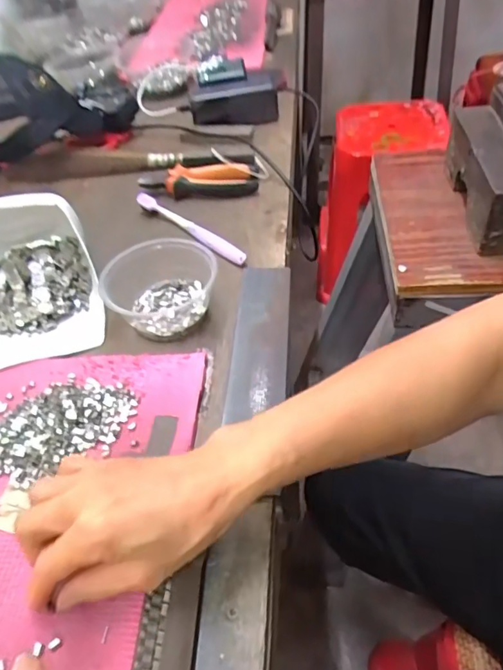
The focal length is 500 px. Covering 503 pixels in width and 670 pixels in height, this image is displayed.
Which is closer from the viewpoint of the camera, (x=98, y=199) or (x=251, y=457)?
(x=251, y=457)

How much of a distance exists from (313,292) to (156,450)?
1232 millimetres

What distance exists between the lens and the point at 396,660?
836mm

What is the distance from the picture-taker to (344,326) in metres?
1.017

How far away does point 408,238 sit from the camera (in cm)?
59.8

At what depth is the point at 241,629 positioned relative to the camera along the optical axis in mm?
302

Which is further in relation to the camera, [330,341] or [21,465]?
[330,341]

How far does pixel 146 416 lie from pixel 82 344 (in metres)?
0.126

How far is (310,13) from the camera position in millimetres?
1581

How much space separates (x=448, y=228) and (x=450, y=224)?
0.012 meters

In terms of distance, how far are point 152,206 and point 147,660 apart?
477 millimetres

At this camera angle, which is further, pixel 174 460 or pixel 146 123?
pixel 146 123

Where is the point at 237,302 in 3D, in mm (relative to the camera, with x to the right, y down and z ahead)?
(-14, -32, 492)

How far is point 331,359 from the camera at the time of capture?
1.095 meters

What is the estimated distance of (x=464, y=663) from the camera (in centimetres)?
49.3

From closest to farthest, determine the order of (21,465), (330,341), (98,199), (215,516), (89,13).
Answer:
(215,516) → (21,465) → (98,199) → (330,341) → (89,13)

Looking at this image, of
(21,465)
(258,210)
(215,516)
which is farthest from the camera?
(258,210)

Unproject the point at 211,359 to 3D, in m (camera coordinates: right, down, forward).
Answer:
(-0.036, 0.022, 0.449)

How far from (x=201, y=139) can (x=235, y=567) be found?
24.08 inches

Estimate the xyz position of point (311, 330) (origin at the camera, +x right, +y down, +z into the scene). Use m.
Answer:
(0.177, -0.014, 1.475)

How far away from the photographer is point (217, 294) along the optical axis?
504 millimetres

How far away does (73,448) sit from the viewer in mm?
383

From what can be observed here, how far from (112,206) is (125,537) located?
0.489 m
